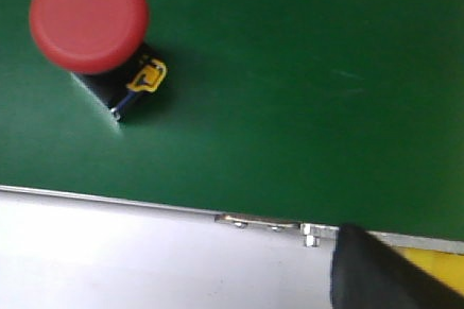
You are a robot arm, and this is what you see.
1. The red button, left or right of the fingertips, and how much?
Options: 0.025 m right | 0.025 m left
0.025 m left
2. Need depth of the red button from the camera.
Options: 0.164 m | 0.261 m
0.164 m
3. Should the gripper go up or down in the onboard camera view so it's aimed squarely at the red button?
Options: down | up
up
